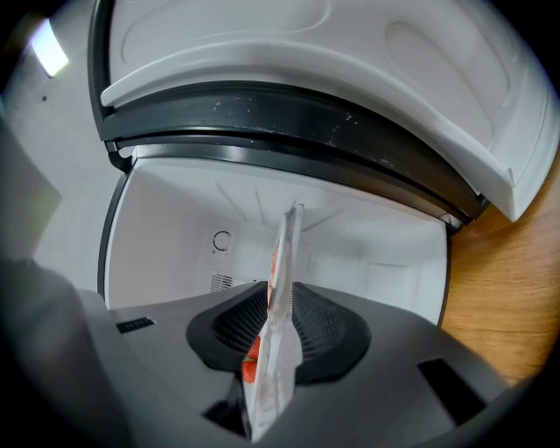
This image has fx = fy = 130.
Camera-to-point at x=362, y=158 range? Somewhere near 68 millimetres.
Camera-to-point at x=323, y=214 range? Somewhere near 158 millimetres.
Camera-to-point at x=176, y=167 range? Somewhere near 102 millimetres.
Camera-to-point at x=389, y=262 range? Somewhere near 207 millimetres.
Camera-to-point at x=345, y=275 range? Somewhere near 296 millimetres.
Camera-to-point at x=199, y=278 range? Somewhere near 258 millimetres.
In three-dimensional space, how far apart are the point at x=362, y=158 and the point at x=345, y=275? Roughly 307 millimetres.
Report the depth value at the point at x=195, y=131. Somewhere near 65 millimetres.
